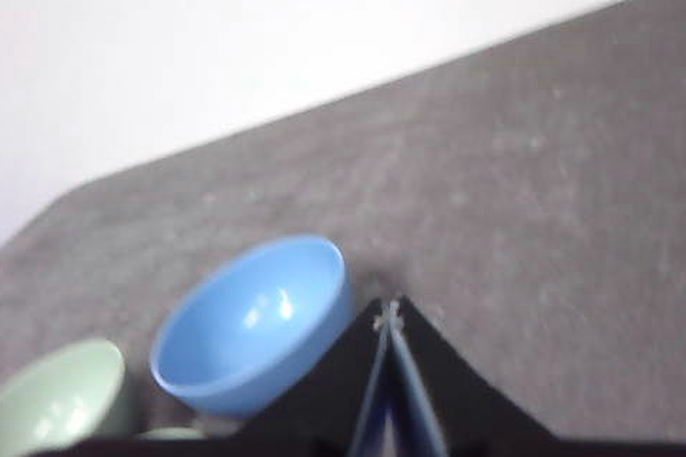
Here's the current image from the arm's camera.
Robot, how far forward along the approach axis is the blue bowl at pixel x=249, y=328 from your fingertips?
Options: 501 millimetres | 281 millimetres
281 millimetres
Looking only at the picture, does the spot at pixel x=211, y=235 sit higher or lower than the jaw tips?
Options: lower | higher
higher
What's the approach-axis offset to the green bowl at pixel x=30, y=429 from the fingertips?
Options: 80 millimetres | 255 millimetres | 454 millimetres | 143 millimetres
255 millimetres
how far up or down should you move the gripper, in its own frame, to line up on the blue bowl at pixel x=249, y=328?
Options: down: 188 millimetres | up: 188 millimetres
down: 188 millimetres
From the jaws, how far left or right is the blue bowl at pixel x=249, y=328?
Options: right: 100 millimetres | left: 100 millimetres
left: 100 millimetres
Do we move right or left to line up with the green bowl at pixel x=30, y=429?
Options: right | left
left
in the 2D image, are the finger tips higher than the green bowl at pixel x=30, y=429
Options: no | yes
yes
